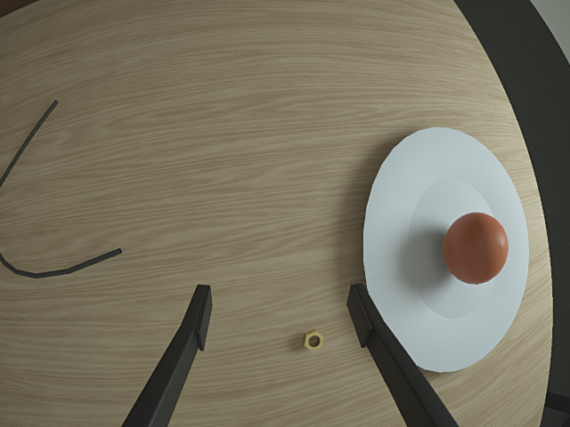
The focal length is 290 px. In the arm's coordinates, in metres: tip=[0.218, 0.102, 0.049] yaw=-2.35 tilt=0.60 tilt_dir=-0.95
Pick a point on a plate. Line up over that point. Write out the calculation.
Plate: at (412, 245)
Where the gripper would land if lowered straight down: (254, 280)
Error right in the picture ~ 0.154 m
Error up in the picture ~ 0.028 m
Picture right, in the arm's axes = (cos(yaw), sin(yaw)) = (cos(-2.35), sin(-2.35)) = (-0.703, -0.711)
Picture up, in the arm's axes = (-sin(yaw), cos(yaw)) = (0.711, -0.703)
Move = error right * picture right + error up * picture up = 0.154 * (-0.703, -0.711) + 0.028 * (0.711, -0.703) = (-0.088, -0.129) m
Target = tip + move = (0.218, 0.102) + (-0.088, -0.129) = (0.130, -0.027) m
Distance to move = sqrt((-0.088)**2 + (-0.129)**2) = 0.156 m
Lined up already (within 0.02 m)? 0.156 >= 0.02, so no
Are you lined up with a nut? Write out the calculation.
Nut: at (318, 342)
Where the gripper would land if lowered straight down: (254, 280)
Error right in the picture ~ 0.054 m
Error up in the picture ~ -0.055 m
Picture right, in the arm's axes = (cos(yaw), sin(yaw)) = (cos(-2.35), sin(-2.35)) = (-0.703, -0.711)
Picture up, in the arm's axes = (-sin(yaw), cos(yaw)) = (0.711, -0.703)
Move = error right * picture right + error up * picture up = 0.054 * (-0.703, -0.711) + (-0.055) * (0.711, -0.703) = (-0.077, 0.000) m
Target = tip + move = (0.218, 0.102) + (-0.077, 0.000) = (0.141, 0.102) m
Distance to move = sqrt((-0.077)**2 + 0.000**2) = 0.077 m
Lined up (within 0.02 m)? 0.077 >= 0.02, so no
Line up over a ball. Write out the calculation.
Ball: at (476, 248)
Where the gripper would land if lowered straight down: (254, 280)
Error right in the picture ~ 0.183 m
Error up in the picture ~ 0.019 m
Picture right, in the arm's axes = (cos(yaw), sin(yaw)) = (cos(-2.35), sin(-2.35)) = (-0.703, -0.711)
Picture up, in the arm's axes = (-sin(yaw), cos(yaw)) = (0.711, -0.703)
Move = error right * picture right + error up * picture up = 0.183 * (-0.703, -0.711) + 0.019 * (0.711, -0.703) = (-0.115, -0.143) m
Target = tip + move = (0.218, 0.102) + (-0.115, -0.143) = (0.103, -0.041) m
Distance to move = sqrt((-0.115)**2 + (-0.143)**2) = 0.184 m
Lined up already (within 0.02 m)? 0.184 >= 0.02, so no
